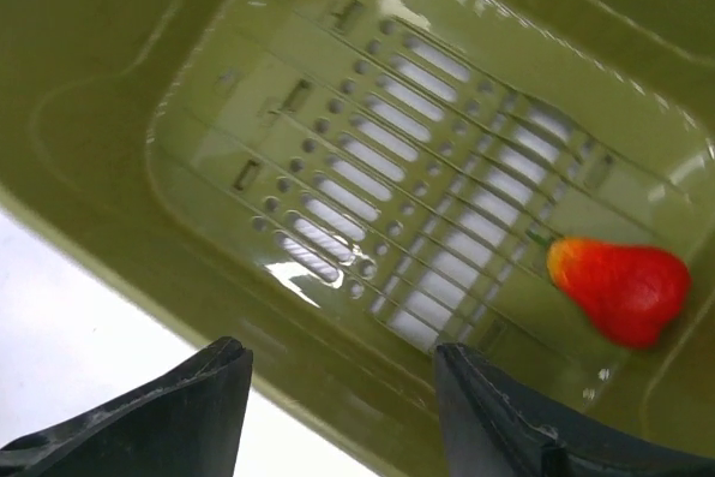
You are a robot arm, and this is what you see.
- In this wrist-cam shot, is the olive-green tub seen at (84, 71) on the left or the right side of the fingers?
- left
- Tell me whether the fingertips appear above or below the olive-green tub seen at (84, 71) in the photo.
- below
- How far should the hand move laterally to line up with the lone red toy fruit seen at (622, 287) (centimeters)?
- 15.7 cm to the right
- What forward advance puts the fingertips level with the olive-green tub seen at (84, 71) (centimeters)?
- about 19.4 cm
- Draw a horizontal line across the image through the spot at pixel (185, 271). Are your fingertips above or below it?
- below
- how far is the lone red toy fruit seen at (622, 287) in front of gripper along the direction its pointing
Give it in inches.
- about 4.1 in
